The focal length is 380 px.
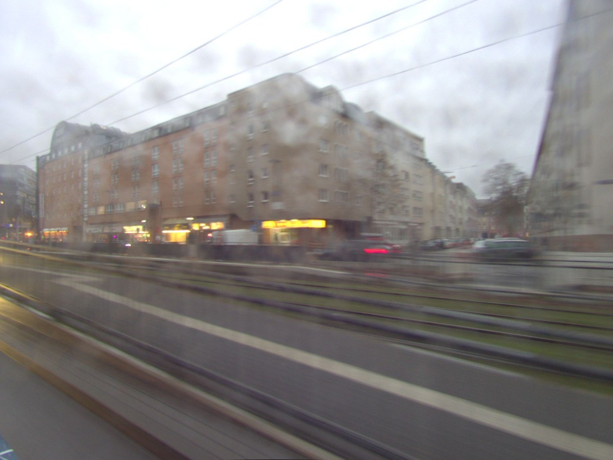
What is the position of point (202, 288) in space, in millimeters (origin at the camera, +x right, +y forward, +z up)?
(-3257, 11690, -1763)

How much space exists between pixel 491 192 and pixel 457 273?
1759 inches

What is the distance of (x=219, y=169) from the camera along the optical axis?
5060cm

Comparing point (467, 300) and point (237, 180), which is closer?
point (467, 300)

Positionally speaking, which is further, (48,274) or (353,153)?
(353,153)

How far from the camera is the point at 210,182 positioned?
51746 millimetres

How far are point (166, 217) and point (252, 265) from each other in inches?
1824

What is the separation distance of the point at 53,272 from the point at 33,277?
135cm

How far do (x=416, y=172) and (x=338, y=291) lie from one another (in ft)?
198

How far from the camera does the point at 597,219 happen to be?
1987cm

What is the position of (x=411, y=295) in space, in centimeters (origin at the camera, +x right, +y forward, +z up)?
(275, 1034, -169)

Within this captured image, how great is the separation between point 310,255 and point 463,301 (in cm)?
778

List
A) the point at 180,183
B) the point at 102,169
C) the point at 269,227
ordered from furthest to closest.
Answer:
the point at 102,169
the point at 180,183
the point at 269,227

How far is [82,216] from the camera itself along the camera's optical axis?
64700mm

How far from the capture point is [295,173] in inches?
1651

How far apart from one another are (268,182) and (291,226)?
19.7ft

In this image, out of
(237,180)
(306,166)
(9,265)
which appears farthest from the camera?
(237,180)

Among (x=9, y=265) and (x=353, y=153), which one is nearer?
(x=9, y=265)

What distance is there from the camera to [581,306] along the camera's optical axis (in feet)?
29.1

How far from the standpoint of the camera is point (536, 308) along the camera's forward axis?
28.5ft

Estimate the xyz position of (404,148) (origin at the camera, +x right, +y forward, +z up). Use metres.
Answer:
(15.83, 63.44, 12.92)

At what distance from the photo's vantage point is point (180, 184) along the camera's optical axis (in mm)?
56382

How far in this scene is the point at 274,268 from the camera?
1460 cm
